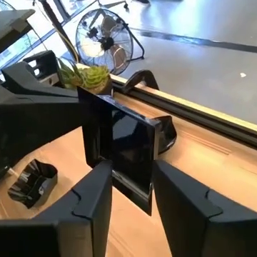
Can you tell how far the small glossy black square plate at (x=126, y=146) is from the camera (inches)? Round it. Just the number. 5
